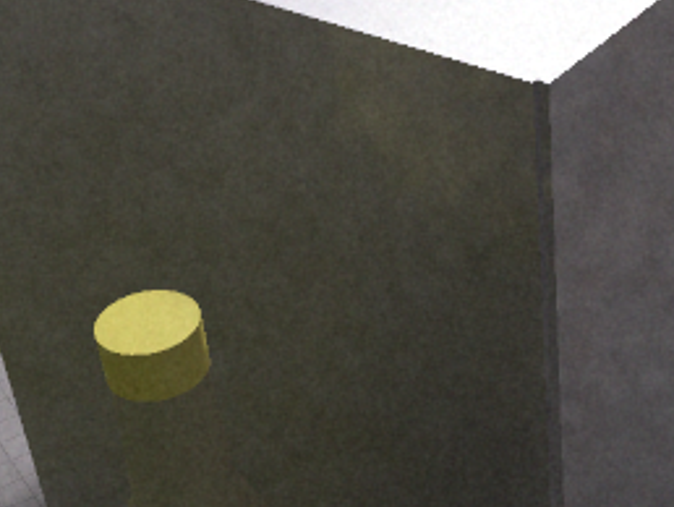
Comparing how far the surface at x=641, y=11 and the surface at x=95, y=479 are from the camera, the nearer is the surface at x=641, y=11.
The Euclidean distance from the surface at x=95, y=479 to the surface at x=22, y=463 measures 0.169 meters.
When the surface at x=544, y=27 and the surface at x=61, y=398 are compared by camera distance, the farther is the surface at x=61, y=398.
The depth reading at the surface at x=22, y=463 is 0.877 meters.
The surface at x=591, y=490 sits 0.529 meters from the camera.
